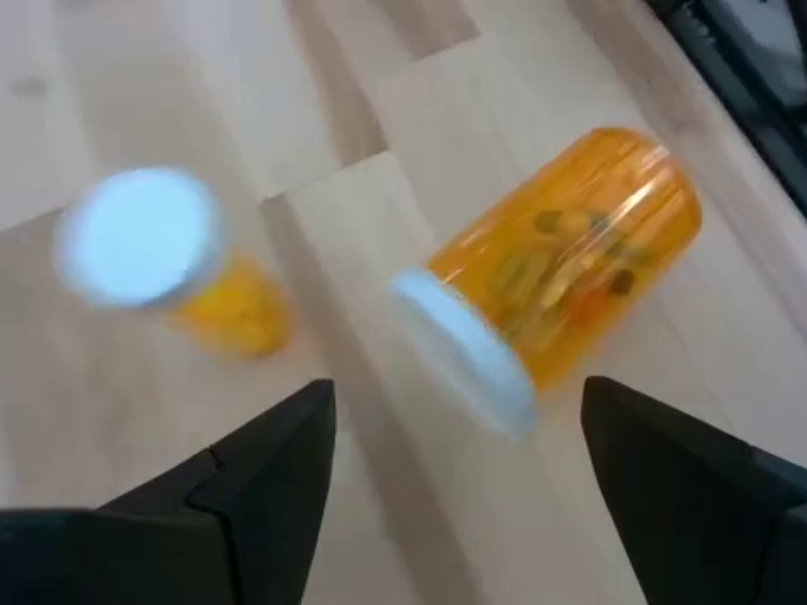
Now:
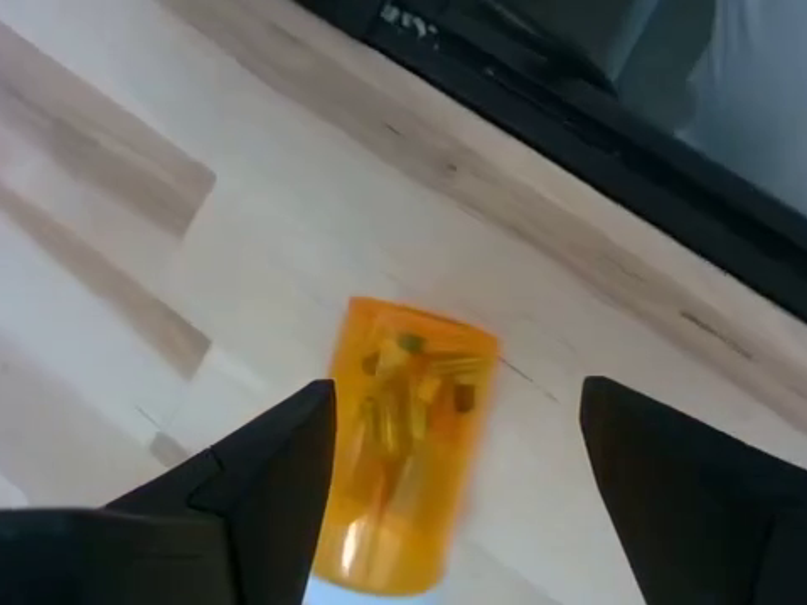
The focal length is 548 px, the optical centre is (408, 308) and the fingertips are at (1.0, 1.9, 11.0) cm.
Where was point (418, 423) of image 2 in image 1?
[554, 292]
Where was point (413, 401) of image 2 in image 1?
[562, 272]
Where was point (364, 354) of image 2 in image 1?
[547, 208]
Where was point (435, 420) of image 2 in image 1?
[573, 301]
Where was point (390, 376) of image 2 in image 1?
[556, 240]
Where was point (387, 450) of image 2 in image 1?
[510, 299]
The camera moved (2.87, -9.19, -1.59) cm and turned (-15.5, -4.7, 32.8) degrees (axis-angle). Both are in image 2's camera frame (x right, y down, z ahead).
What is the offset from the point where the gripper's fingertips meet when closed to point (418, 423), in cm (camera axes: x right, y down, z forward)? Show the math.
Same point in image 1: (554, 292)
Lens distortion: small
With the camera's turn undone = (554, 292) rotated by (15.5, 4.7, -32.8) degrees = (533, 45)
Parallax in y = 45 - 423 = -378 px
Pixels from centre = 45 - 308 = -263 px
Depth = (focal length · move down - pixels from centre · move ahead) / parallax = (548 · (-9.19) - (-263) · (-1.59)) / (-378) = (-5036.12 - 418.17) / (-378) = -5454.29 / (-378) = 14.4 cm
Right of the camera = (x - centre x) · depth / focal length = (418 - 408) · 14.4 / 548 = 0.3 cm
Down from the camera = (y - centre y) · depth / focal length = (423 - 308) · 14.4 / 548 = 3.0 cm
From the fingertips = (right, down, depth) - fingertips = (0.3, 3.0, 14.4) - (1.0, 1.9, 11.0) = (-0.7, 1.1, 3.4) cm
Between the fingers? no
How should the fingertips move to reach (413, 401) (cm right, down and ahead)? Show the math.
Same point in image 1: (562, 272)
Lens distortion: small
With the camera's turn undone = (562, 272) rotated by (15.5, 4.7, -32.8) degrees = (530, 20)
Parallax in y = 20 - 401 = -381 px
Pixels from centre = 20 - 308 = -288 px
Depth = (focal length · move down - pixels from centre · move ahead) / parallax = (548 · (-9.19) - (-288) · (-1.59)) / (-381) = (-5036.12 - 457.92) / (-381) = -5494.04 / (-381) = 14.4 cm
Right of the camera = (x - centre x) · depth / focal length = (413 - 408) · 14.4 / 548 = 0.1 cm
Down from the camera = (y - centre y) · depth / focal length = (401 - 308) · 14.4 / 548 = 2.4 cm
From the fingertips = (right, down, depth) - fingertips = (0.1, 2.4, 14.4) - (1.0, 1.9, 11.0) = (-0.9, 0.5, 3.4) cm
Between the fingers? no
